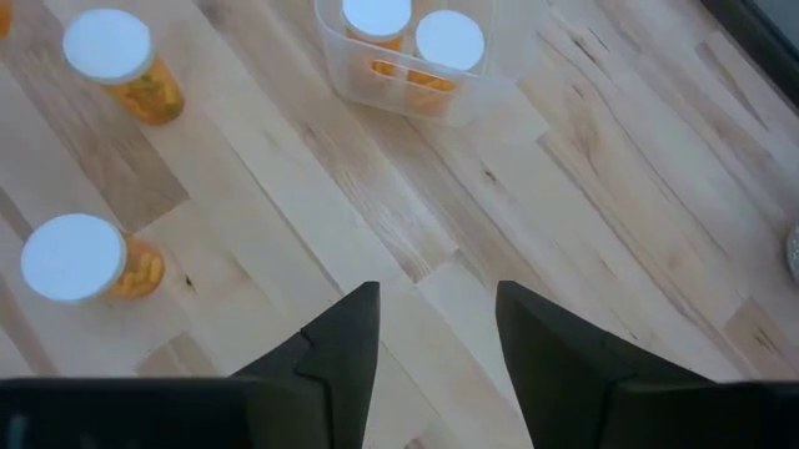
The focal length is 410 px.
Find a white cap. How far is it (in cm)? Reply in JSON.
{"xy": [73, 251], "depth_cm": 20.6}
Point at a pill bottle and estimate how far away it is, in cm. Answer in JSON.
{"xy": [109, 51], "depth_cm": 23.0}
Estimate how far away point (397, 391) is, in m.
0.279
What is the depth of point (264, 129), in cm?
30.3
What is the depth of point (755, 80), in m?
0.388
